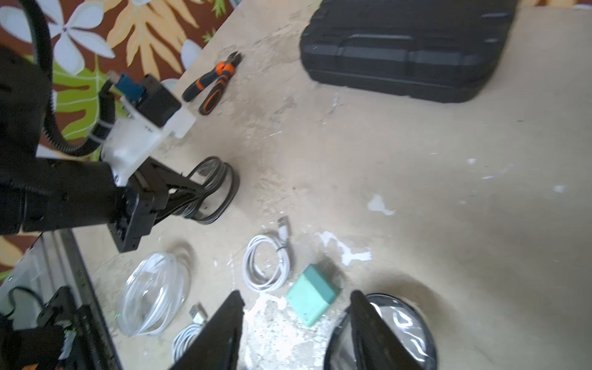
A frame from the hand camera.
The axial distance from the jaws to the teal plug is 8.5 cm.
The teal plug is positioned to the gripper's right.
